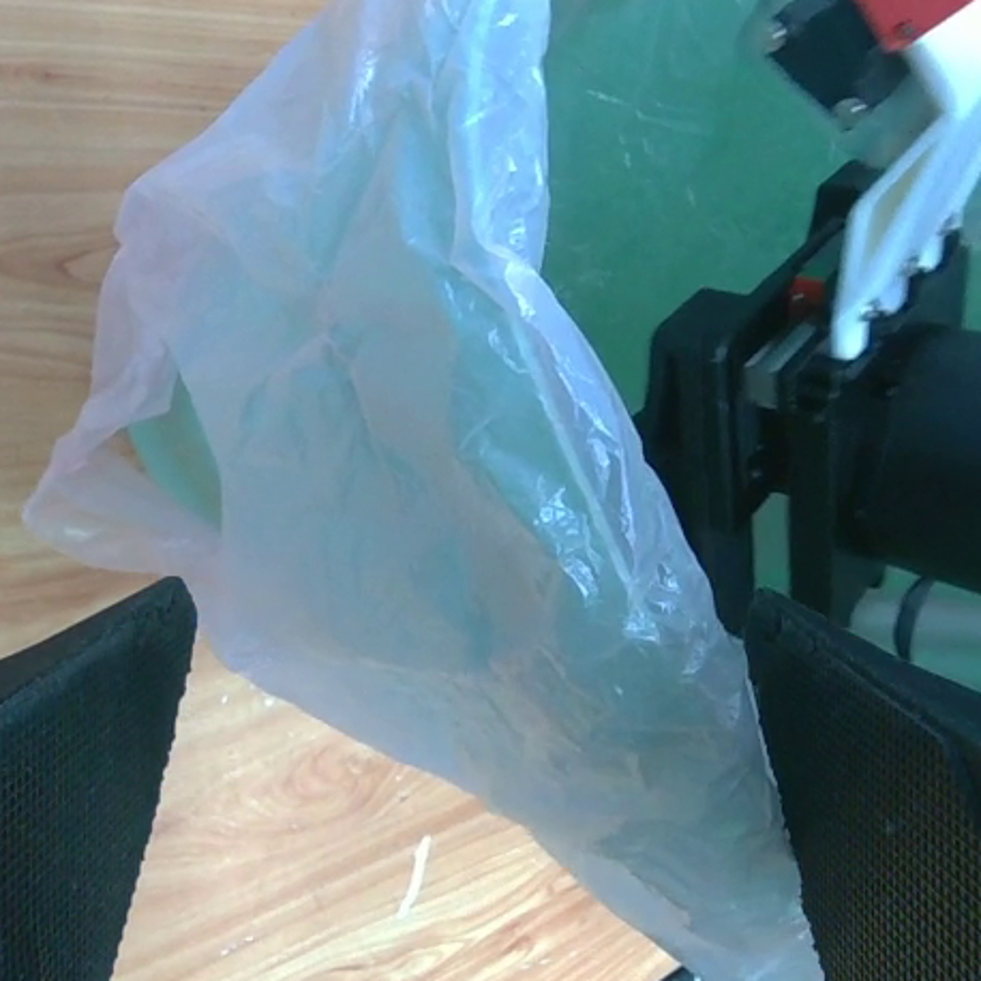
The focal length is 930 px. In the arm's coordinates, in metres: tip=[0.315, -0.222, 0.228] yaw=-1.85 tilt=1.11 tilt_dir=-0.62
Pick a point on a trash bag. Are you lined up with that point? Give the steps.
Trash bag: pixel (399, 453)
Spot straight below the gripper: (461, 597)
Offset right in the picture ≈ -0.012 m
Offset up in the picture ≈ 0.023 m
Picture right, in the arm's axes = (cos(yaw), sin(yaw)) = (cos(-1.85), sin(-1.85)) = (-0.276, -0.961)
Picture up, in the arm's axes = (-sin(yaw), cos(yaw)) = (0.961, -0.276)
Move = offset right × picture right + offset up × picture up = -0.012 × (-0.276, -0.961) + 0.023 × (0.961, -0.276) = (0.025, 0.005) m
Goal = tip + move = (0.315, -0.222) + (0.025, 0.005) = (0.340, -0.217) m
Length of the move = √(0.025² + 0.005²) = 0.025 m
Lined up (within 0.02 m)? 0.025 ≥ 0.02, so no
